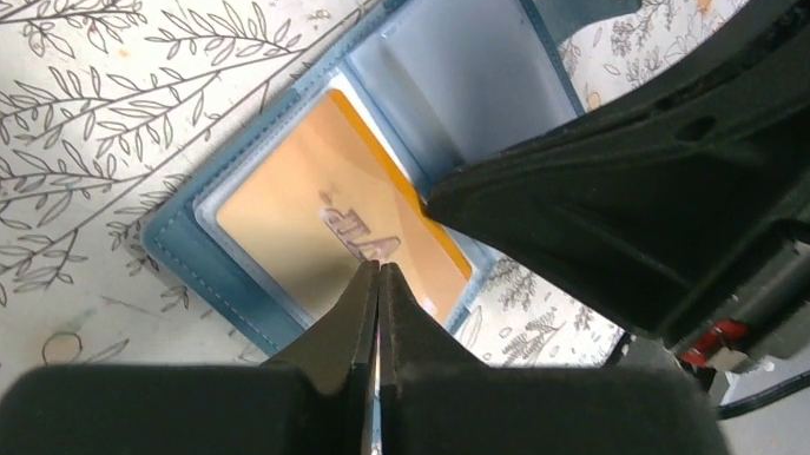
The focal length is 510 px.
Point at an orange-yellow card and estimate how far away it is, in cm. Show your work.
Location: (321, 213)
Endpoints: (294, 297), (409, 183)
Size in pixels = √((409 − 294)² + (297 − 183)²) = 162 px
Actual size ≈ 5.2 cm
Distance = focal length × actual size ÷ size in pixels = 510 × 5.2 ÷ 162 = 16.4 cm
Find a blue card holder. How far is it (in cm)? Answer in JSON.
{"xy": [446, 68], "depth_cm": 17.5}
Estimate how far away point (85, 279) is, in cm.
12.0
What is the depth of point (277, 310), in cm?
14.6
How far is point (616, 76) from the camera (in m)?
0.245
